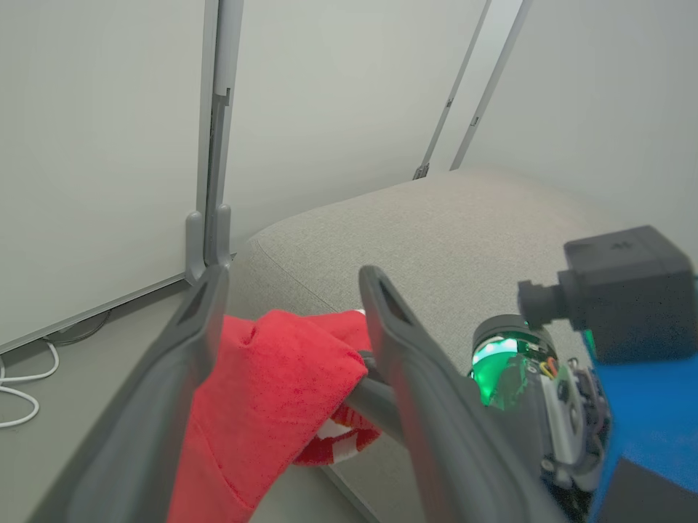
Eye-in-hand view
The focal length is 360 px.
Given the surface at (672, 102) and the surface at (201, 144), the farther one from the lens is the surface at (672, 102).
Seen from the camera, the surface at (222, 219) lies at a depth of 32.3 inches.
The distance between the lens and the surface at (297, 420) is 5.6 inches.
